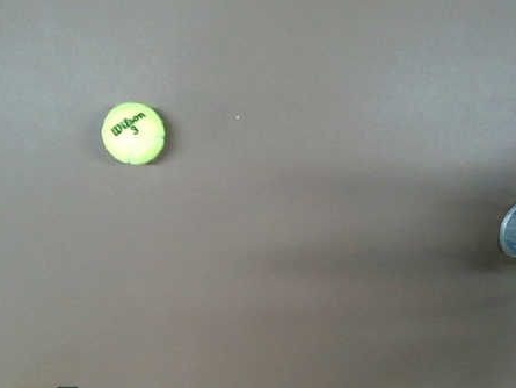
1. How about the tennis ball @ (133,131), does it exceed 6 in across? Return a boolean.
false
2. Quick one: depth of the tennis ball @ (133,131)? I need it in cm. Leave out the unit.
48.7
